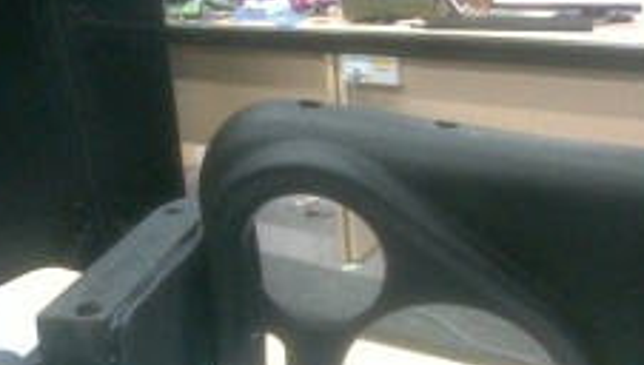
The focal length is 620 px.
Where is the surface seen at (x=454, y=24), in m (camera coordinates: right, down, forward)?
(0.369, -0.438, 1.679)

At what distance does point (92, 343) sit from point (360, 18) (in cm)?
175.2

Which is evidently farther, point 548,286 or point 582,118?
point 582,118

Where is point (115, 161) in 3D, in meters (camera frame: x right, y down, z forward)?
(-0.493, -0.052, 1.609)

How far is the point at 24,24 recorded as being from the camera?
1.534m

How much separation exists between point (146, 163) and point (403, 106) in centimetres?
67.6

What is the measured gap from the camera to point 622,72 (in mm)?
1379

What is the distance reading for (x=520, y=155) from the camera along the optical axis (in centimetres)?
7.2

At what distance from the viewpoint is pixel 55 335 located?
0.072 m

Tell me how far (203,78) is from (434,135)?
199.8 centimetres

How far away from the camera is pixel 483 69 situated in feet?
5.115

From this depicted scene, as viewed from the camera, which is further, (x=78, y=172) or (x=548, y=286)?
(x=78, y=172)

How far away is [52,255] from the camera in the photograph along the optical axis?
166.9 centimetres

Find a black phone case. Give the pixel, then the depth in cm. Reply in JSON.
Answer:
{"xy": [559, 309], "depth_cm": 7.4}

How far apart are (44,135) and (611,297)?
169.8 cm

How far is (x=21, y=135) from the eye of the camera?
1.570 meters

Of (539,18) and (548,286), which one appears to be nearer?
(548,286)

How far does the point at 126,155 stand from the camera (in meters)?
1.585
